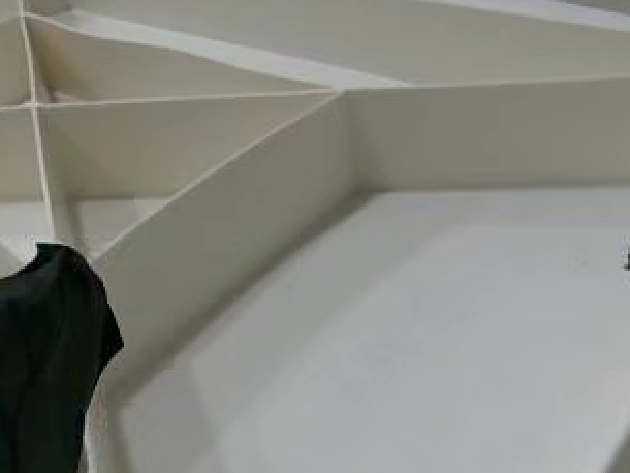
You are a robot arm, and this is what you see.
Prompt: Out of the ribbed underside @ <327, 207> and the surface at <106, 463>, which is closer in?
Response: the surface at <106, 463>

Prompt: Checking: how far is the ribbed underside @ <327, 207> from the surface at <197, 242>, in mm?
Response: about 43 mm

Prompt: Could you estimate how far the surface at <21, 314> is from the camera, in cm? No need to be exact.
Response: about 8 cm

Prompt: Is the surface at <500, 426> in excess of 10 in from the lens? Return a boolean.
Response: false

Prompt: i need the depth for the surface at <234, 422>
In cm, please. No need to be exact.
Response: about 19 cm

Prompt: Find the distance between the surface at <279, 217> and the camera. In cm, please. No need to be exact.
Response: about 24 cm

